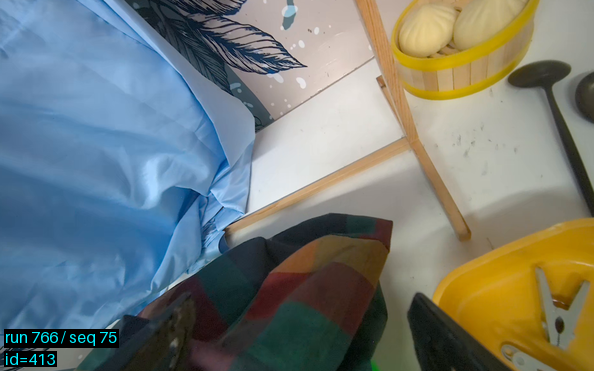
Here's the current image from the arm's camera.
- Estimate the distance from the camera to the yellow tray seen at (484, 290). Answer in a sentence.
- In camera coordinates, the yellow tray seen at (484, 290) has a depth of 0.207 m.
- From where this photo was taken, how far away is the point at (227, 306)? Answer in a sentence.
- From the lens, the point at (227, 306) is about 0.193 m away.
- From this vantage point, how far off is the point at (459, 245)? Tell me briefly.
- The depth of the point at (459, 245) is 0.237 m.
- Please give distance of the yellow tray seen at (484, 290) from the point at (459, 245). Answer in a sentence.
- The distance of the yellow tray seen at (484, 290) from the point at (459, 245) is about 0.044 m.
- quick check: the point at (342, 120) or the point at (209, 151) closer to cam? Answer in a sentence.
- Comparing the point at (342, 120) and the point at (209, 151), the smaller distance from the camera belongs to the point at (209, 151).
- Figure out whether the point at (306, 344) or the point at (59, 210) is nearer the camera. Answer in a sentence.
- Of the point at (59, 210) and the point at (306, 344), the shallower in depth is the point at (306, 344).
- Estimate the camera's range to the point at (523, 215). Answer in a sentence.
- The point at (523, 215) lies at roughly 0.216 m from the camera.
